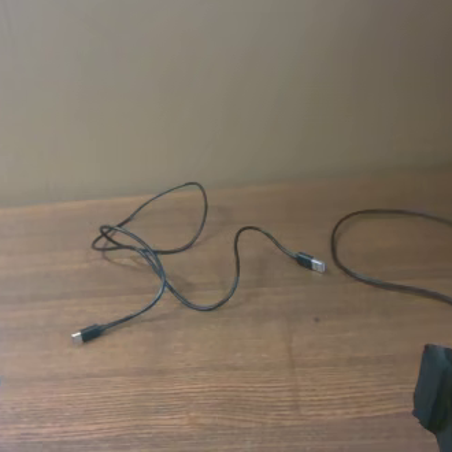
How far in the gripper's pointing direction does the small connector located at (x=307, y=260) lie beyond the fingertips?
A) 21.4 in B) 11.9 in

B)

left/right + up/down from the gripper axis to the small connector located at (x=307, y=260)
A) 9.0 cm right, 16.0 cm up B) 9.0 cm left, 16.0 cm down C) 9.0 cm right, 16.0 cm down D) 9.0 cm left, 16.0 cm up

C)

